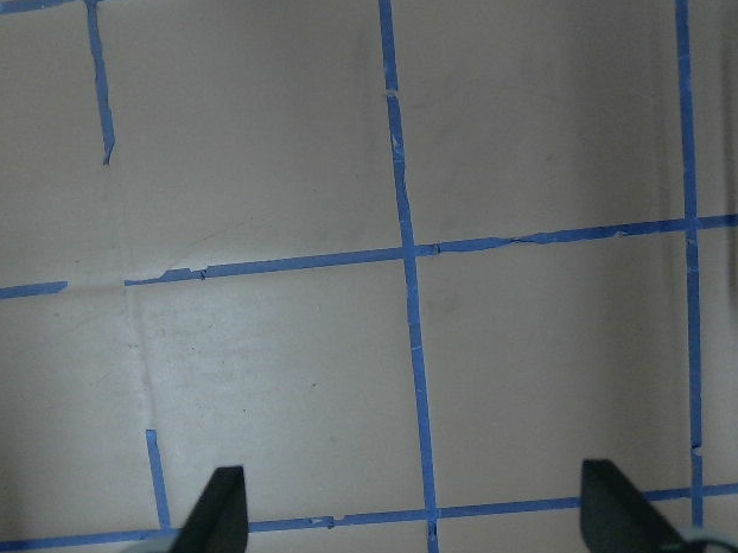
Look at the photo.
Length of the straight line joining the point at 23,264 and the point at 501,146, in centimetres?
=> ~43.1 cm
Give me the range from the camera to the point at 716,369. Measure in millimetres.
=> Close to 483 mm.
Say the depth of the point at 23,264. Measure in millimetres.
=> The point at 23,264 sits about 490 mm away.
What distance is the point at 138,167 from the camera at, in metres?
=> About 0.477 m.
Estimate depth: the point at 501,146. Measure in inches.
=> 18.3 in.
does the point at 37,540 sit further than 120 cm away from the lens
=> no
